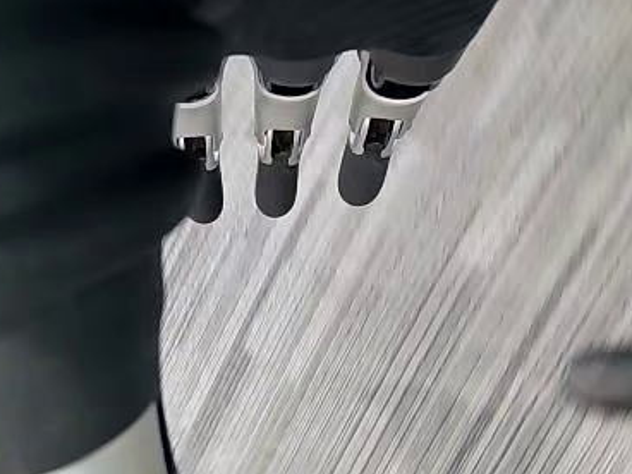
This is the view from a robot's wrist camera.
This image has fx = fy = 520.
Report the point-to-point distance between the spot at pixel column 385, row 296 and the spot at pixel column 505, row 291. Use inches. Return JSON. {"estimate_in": 4.8}
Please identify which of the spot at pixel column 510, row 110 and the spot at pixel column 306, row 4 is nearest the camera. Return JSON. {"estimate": "spot at pixel column 306, row 4"}
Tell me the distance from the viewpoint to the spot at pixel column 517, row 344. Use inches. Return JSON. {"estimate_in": 22.3}
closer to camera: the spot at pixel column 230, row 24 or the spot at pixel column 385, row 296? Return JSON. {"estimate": "spot at pixel column 230, row 24"}
